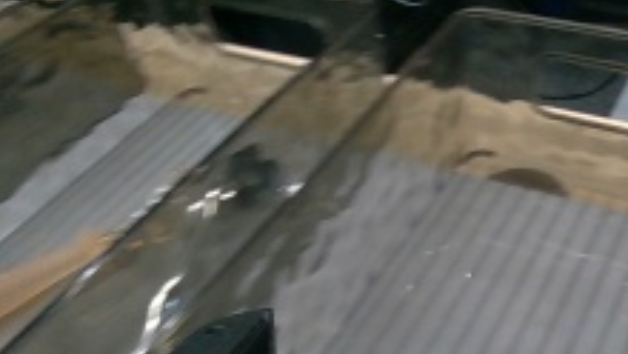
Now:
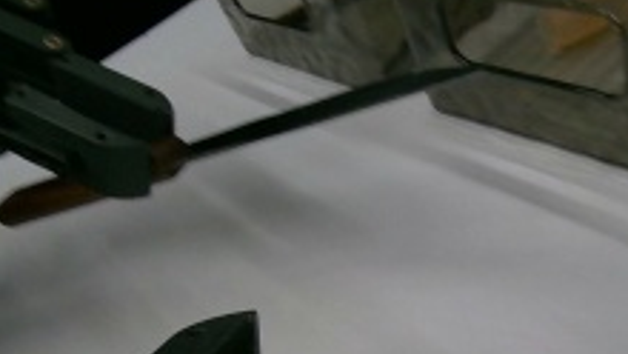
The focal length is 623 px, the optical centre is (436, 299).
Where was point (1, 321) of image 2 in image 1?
out of view
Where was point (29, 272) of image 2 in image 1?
out of view
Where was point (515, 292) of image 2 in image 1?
out of view
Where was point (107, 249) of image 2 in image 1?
out of view
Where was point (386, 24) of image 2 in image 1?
out of view
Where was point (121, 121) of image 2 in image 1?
out of view
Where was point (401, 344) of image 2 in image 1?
out of view
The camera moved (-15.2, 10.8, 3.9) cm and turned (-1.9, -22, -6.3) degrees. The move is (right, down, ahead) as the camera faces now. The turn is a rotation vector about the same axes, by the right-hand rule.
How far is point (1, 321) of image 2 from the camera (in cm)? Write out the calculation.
Same point in image 1: out of view, so can't triangulate
Depth ≈ 29.8 cm
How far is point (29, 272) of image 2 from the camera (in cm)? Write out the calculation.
Same point in image 1: out of view, so can't triangulate
Depth ≈ 31.8 cm
